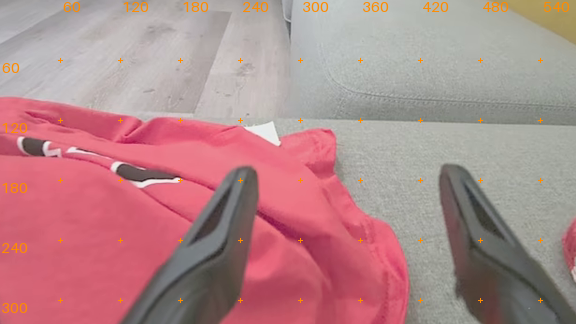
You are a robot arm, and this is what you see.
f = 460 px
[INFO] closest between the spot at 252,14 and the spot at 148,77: spot at 148,77
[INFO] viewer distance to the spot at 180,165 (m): 0.229
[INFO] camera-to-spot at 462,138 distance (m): 0.384
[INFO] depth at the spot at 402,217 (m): 0.269
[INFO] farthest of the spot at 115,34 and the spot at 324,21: spot at 115,34
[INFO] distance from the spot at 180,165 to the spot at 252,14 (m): 2.174
